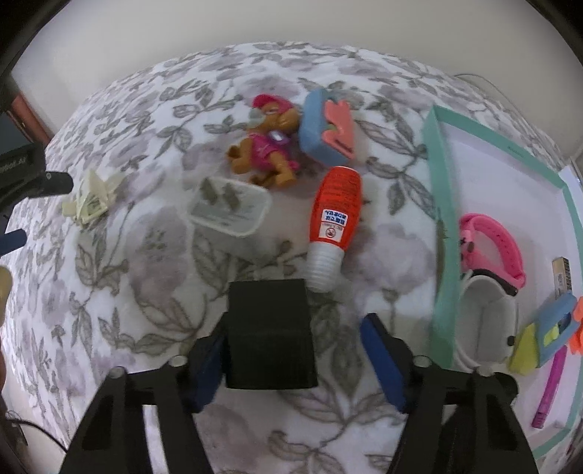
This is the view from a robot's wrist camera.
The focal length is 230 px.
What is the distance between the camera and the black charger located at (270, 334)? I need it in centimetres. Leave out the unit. 9.3
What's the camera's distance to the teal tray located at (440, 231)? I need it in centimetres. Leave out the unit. 12.2
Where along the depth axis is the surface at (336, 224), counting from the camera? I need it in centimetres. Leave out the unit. 12.0
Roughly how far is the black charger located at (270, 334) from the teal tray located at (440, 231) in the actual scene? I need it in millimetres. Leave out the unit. 117
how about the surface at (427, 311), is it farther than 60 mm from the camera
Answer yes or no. Yes.
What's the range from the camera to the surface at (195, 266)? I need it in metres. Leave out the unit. 0.136
